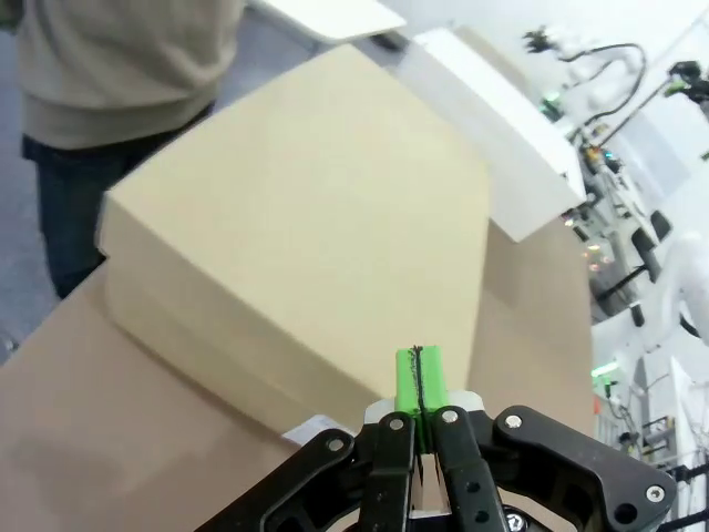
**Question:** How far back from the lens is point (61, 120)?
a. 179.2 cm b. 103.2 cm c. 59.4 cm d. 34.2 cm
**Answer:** d

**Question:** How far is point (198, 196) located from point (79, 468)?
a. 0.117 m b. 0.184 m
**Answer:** b

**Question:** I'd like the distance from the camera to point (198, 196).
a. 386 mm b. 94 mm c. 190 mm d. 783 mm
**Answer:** c

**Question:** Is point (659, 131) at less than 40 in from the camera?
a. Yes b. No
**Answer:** b

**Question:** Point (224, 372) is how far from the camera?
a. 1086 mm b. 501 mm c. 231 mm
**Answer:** c

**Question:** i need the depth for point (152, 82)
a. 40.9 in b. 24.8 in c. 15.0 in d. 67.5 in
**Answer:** c

